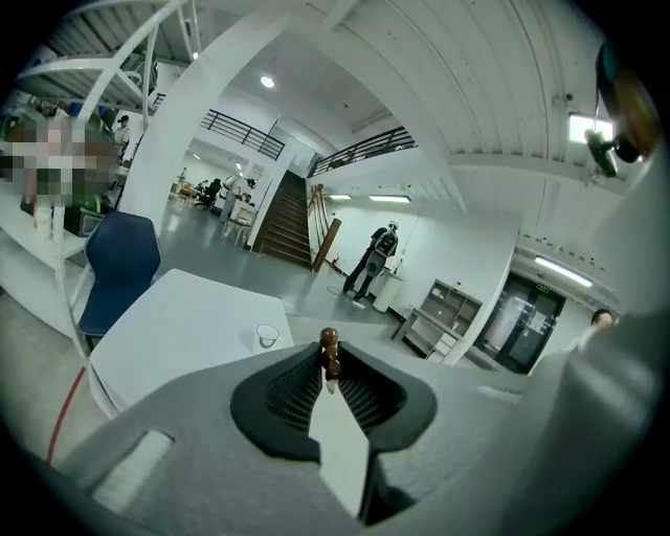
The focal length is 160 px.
<question>Hey, which is nearer the camera, the spot at (363, 174) or the spot at (425, 149)?
A) the spot at (363, 174)
B) the spot at (425, 149)</question>
<answer>B</answer>
<question>Hey, which is nearer the camera, the spot at (442, 349) or the spot at (326, 240)?
A) the spot at (442, 349)
B) the spot at (326, 240)</question>
<answer>A</answer>
<question>Hey, which is nearer the camera, the spot at (241, 276) or the spot at (278, 259)?
A) the spot at (241, 276)
B) the spot at (278, 259)</question>
<answer>A</answer>
<question>Along the viewing direction, how far away is the spot at (202, 353)?
A) 0.19m
B) 0.38m</question>
<answer>B</answer>
<question>Based on this photo, what's the distance between the spot at (278, 259) and the spot at (326, 240)?
A) 2.40m
B) 1.14m</question>
<answer>B</answer>
